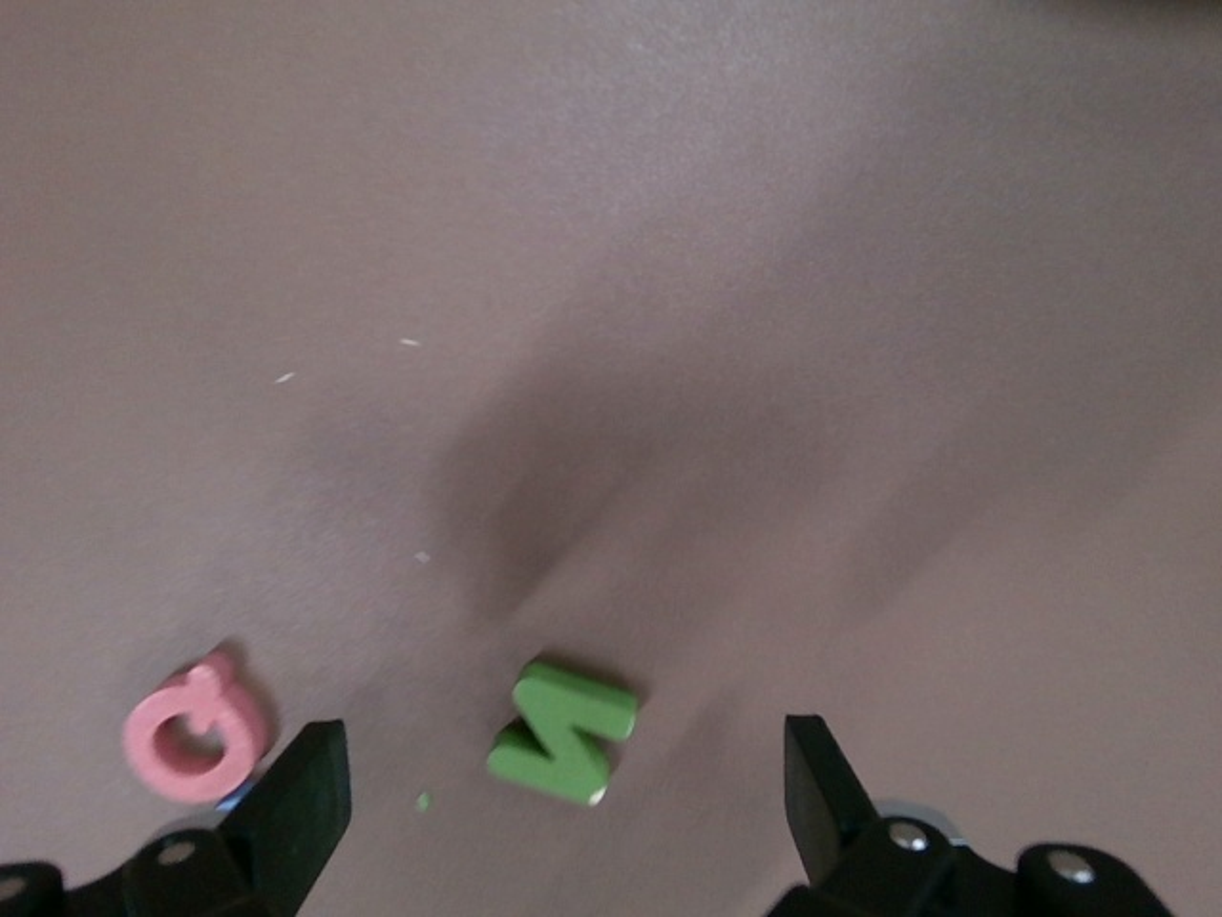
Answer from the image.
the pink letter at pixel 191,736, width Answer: 35 mm
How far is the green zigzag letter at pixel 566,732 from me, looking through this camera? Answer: 190 mm
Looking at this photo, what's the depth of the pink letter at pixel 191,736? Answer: 195 mm
